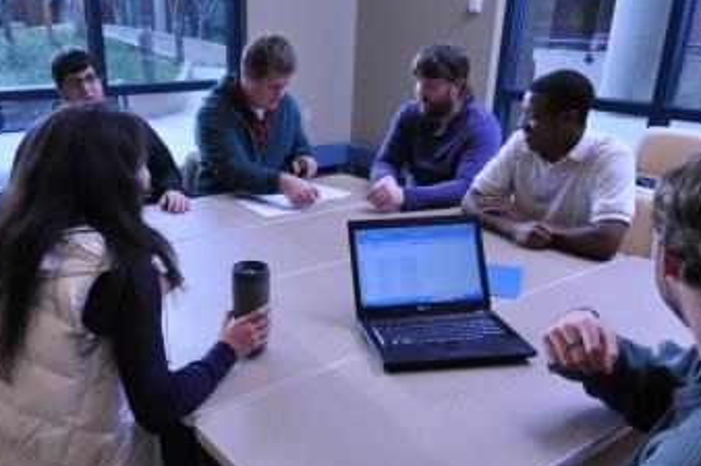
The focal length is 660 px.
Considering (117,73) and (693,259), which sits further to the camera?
(117,73)

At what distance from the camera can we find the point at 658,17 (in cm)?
404

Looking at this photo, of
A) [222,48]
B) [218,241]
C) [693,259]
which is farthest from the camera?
[222,48]

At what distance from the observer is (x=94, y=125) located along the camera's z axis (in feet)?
3.55

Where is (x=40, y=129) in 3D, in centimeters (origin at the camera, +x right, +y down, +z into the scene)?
(-54, -18, 111)

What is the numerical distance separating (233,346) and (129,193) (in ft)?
1.16

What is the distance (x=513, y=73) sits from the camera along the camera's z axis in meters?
4.69

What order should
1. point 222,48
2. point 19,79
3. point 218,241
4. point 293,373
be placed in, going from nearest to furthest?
1. point 293,373
2. point 218,241
3. point 19,79
4. point 222,48

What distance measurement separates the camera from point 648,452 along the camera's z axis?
2.80ft

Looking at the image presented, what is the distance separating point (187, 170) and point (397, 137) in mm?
900

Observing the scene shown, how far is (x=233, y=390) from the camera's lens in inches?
46.9

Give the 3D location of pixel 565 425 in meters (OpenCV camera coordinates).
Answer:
(0.36, 0.33, 1.15)

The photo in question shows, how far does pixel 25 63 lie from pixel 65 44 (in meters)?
0.28

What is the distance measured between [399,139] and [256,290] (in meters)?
1.53

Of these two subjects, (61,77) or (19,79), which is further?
(19,79)

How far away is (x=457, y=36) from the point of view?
15.5ft

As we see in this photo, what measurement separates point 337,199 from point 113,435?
1453 mm

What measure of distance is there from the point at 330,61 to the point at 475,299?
4.14m

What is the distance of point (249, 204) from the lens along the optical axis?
2374mm

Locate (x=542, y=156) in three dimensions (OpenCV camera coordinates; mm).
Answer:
(607, -243, 2195)

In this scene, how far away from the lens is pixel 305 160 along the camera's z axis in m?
2.72

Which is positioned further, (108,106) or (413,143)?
(413,143)

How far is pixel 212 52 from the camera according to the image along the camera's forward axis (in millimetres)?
4926
